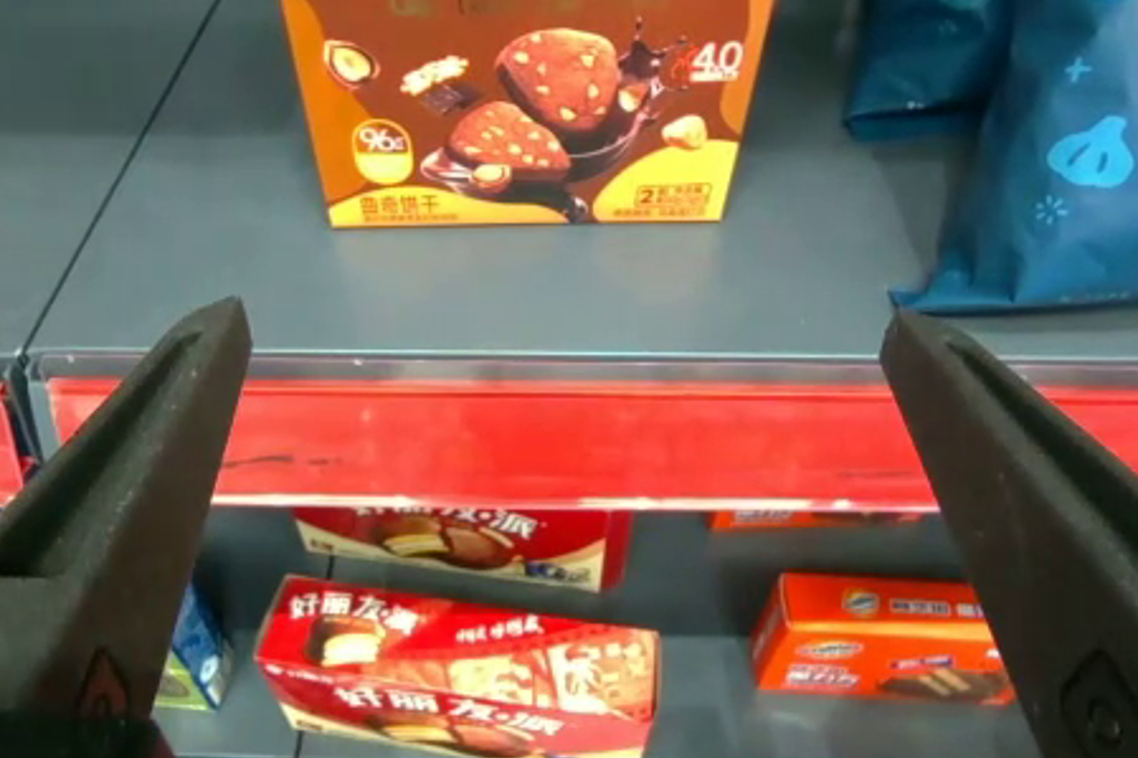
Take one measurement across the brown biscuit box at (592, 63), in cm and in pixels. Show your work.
True size ≈ 12.8 cm
Endpoints: (295, 63), (759, 63)
Size in the image = 759 − 295 = 464 px
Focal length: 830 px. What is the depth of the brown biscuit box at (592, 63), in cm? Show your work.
Depth = focal length × true size ÷ size in the image = 830 × 12.8 ÷ 464 = 22.9 cm
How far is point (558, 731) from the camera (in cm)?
49.3
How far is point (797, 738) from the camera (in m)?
0.558
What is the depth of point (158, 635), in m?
0.088
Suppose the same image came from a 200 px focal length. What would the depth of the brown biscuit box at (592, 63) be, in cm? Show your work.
Depth = focal length × true size ÷ size in the image = 200 × 12.8 ÷ 464 = 5.5 cm
